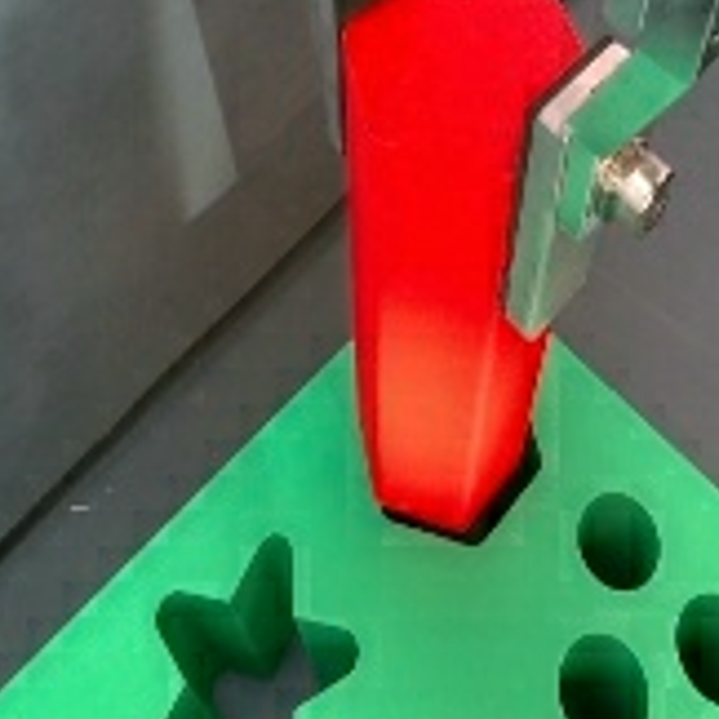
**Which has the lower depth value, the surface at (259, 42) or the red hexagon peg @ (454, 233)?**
The red hexagon peg @ (454, 233)

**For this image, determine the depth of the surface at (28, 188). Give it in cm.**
26.5 cm

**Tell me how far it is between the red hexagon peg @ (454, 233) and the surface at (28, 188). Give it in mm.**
202 mm

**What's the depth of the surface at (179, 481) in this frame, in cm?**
27.3 cm

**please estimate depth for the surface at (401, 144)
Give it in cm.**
11.5 cm

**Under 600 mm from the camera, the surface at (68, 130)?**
Yes

